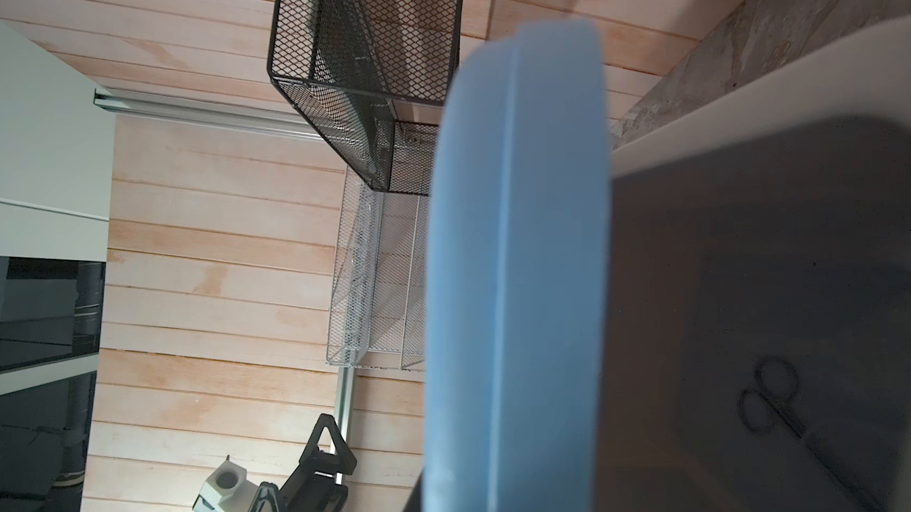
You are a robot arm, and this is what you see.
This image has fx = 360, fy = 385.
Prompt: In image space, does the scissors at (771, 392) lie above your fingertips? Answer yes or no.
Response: yes

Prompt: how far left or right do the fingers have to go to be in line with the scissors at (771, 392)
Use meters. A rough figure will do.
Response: right 0.22 m

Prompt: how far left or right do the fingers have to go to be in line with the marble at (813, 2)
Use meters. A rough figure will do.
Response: right 0.25 m

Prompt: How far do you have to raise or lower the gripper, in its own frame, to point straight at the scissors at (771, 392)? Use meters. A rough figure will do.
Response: down 0.09 m

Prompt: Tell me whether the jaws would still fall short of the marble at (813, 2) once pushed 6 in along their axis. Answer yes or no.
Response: yes

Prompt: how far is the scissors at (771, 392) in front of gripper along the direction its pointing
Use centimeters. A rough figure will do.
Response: 13 cm

